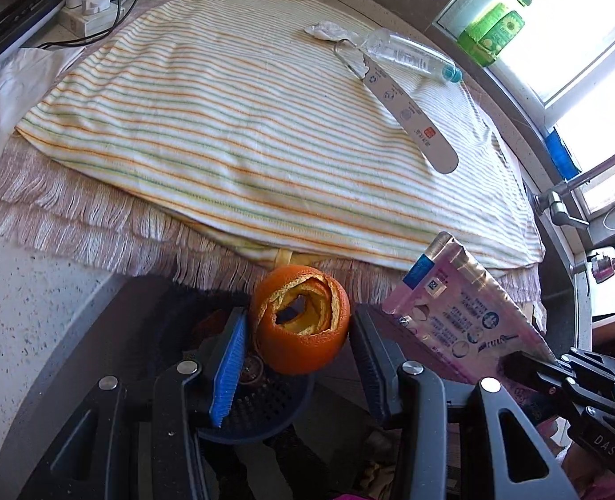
Of the hollow orange peel seen at [300, 319] and the dark perforated basket seen at [270, 406], the one sitting further away is the dark perforated basket.
Going straight from the striped cloth seen at [230, 112] to the surface at [395, 208] covers 14 cm.
The photo places the striped cloth seen at [230, 112] at a depth of 18 cm.
The vector from the long white strip seen at [408, 117] to the crumpled white wrapper seen at [328, 32] has a length of 19 cm.
From the lens, the crumpled white wrapper seen at [328, 32] is about 30 cm away.
In camera coordinates, the long white strip seen at [408, 117] has a depth of 24 cm.
Between the surface at [444, 289] and the surface at [269, 263], the greater distance from the camera belongs to the surface at [269, 263].
